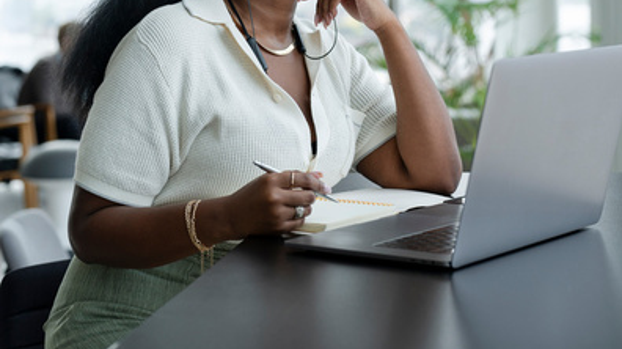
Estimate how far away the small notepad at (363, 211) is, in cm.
180.7
